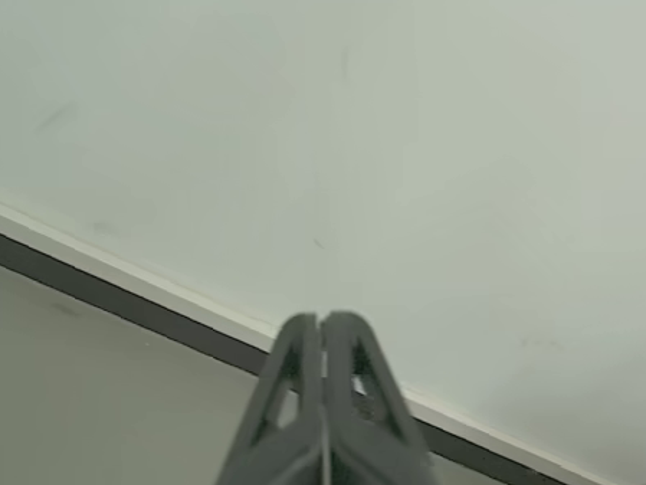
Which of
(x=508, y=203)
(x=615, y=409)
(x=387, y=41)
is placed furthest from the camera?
(x=615, y=409)

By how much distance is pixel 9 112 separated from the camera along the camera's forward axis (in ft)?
2.10

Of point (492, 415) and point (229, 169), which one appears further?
point (492, 415)

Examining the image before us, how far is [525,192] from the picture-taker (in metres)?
0.69

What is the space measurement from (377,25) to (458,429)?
50.3 centimetres

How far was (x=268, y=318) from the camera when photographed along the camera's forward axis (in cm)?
77.6

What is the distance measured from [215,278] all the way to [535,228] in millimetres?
335

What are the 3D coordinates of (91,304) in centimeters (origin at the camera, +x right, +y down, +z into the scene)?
(-25.4, 6.8, 75.9)

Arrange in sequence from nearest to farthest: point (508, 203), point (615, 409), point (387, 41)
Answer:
point (387, 41), point (508, 203), point (615, 409)

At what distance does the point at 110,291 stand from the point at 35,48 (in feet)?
0.86

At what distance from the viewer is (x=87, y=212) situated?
699 mm

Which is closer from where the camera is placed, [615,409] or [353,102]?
[353,102]

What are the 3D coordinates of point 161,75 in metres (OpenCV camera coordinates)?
(-0.142, -0.148, 0.624)

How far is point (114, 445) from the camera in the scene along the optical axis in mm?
648

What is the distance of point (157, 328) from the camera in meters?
0.78

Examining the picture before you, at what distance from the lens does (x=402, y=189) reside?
68.8cm

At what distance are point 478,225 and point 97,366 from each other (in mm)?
414

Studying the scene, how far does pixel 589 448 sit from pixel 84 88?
739 mm

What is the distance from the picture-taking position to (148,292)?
0.74m

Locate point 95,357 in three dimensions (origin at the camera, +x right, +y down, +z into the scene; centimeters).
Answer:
(-23.5, 11.9, 71.4)

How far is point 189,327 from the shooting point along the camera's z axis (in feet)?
2.55

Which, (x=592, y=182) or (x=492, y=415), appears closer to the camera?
(x=592, y=182)

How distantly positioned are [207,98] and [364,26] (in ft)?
0.50
